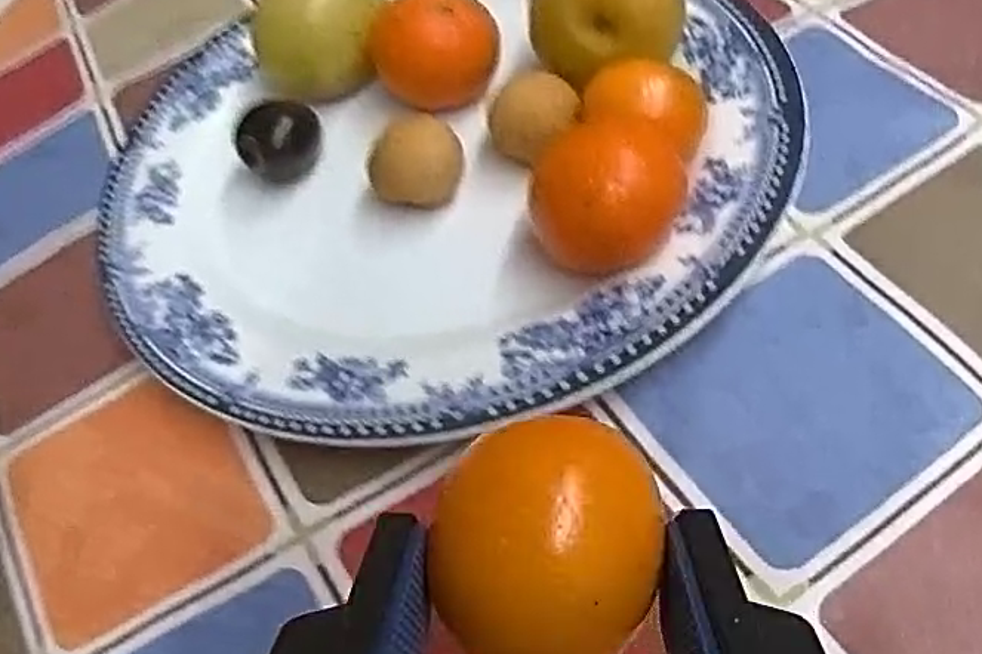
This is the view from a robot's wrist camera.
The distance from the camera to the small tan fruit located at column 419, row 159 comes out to 24.8 centimetres.
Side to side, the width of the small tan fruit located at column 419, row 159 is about 2.6 centimetres.
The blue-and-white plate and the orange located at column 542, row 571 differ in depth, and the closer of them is the orange.
